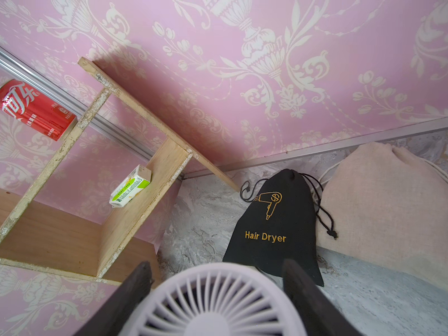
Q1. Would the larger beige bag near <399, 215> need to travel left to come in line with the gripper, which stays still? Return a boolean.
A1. True

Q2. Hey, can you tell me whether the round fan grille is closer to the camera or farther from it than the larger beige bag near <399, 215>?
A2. closer

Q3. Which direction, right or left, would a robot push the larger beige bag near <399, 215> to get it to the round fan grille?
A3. left

